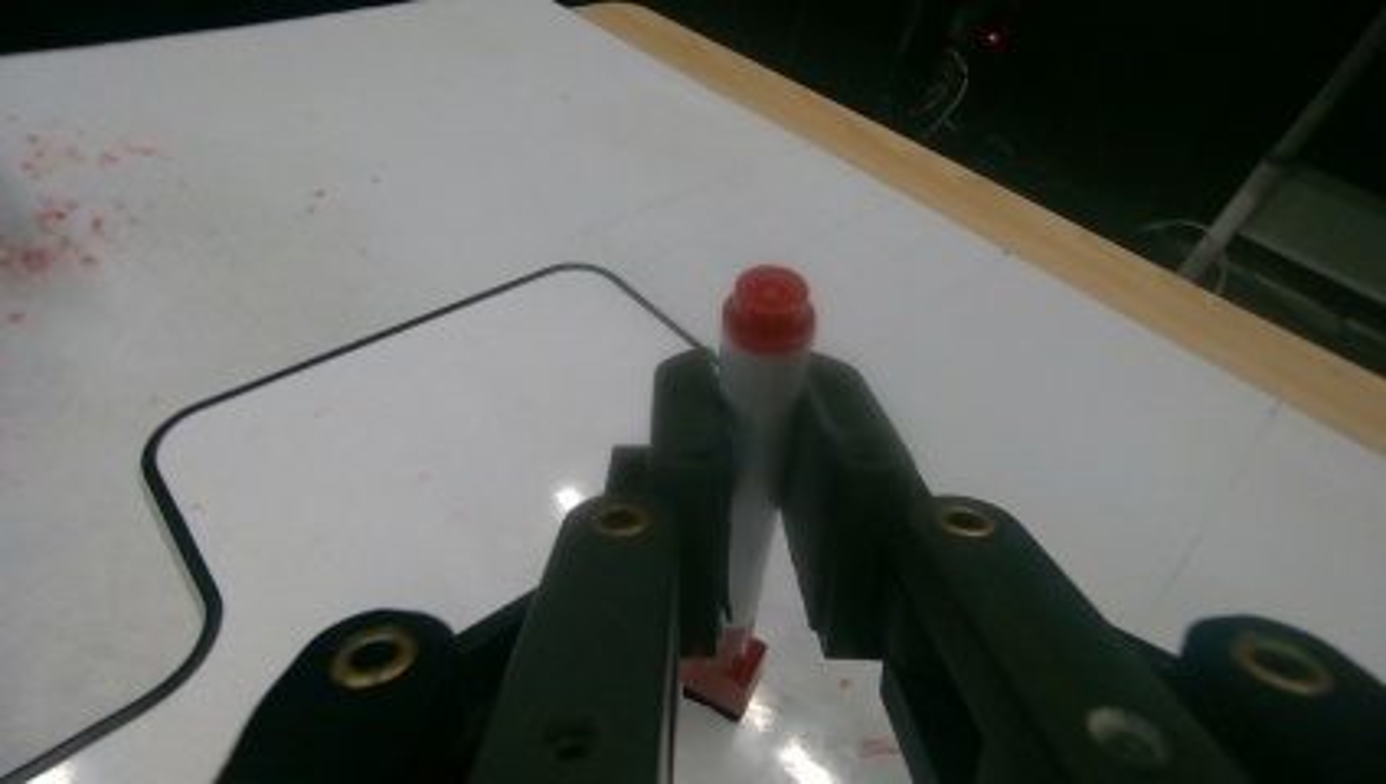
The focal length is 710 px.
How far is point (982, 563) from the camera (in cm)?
6.5
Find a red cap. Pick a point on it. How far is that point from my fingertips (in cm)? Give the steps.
Where the fingertips would meet: at (748, 433), depth ≈ 11.2 cm
Red cap: at (766, 311), depth ≈ 8.5 cm
Ahead = object depth - fingertip depth = 8.5 - 11.2 = -2.7 cm
Right of the fingertips ≈ 0.0 cm
Down from the fingertips ≈ -1.6 cm
Distance = √(ahead² + right² + down²) = √((-2.7)² + 0.0² + (-1.6)²) = 3.1 cm
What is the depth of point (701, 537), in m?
0.08
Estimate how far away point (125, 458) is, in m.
0.20
